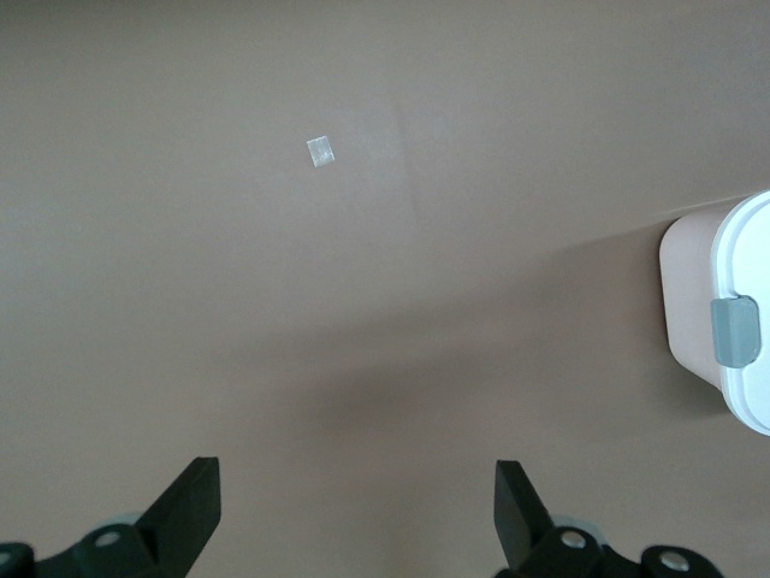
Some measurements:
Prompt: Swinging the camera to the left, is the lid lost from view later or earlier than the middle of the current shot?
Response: earlier

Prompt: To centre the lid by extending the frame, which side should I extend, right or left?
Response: right

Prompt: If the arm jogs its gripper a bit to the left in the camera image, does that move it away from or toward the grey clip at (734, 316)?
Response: away from

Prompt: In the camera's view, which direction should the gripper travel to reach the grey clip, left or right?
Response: right

